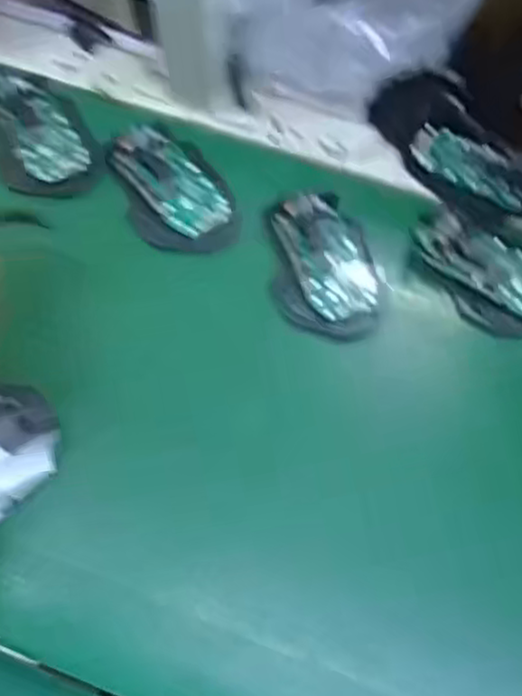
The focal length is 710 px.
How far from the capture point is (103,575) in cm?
43.2

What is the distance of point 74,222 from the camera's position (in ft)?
1.690

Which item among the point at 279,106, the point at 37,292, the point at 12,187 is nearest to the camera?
the point at 37,292

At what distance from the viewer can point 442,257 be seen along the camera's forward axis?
50.1 centimetres

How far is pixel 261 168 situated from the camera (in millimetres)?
560

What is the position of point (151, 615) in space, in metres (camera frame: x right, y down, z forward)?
(-0.072, 0.173, 0.437)

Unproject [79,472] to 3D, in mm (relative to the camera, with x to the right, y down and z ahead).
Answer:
(-115, 80, 441)

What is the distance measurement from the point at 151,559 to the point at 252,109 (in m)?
0.353

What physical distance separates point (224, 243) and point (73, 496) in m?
0.204

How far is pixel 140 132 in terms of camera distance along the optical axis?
0.539 metres

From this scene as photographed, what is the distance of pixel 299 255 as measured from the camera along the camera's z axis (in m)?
0.504

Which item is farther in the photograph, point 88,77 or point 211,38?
point 88,77

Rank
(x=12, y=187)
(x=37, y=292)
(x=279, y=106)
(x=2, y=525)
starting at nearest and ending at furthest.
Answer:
1. (x=2, y=525)
2. (x=37, y=292)
3. (x=12, y=187)
4. (x=279, y=106)

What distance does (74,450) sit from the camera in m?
0.442

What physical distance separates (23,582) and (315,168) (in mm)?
360

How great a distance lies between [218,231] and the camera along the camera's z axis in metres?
0.523

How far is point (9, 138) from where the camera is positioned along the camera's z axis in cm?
56.2

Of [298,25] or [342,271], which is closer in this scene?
[342,271]

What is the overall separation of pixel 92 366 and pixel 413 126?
0.302m

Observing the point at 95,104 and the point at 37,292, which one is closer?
the point at 37,292

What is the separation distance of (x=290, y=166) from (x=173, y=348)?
0.572 feet

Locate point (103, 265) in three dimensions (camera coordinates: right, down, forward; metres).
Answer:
(-0.106, -0.052, 0.500)

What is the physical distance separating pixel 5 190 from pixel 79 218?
0.058 meters
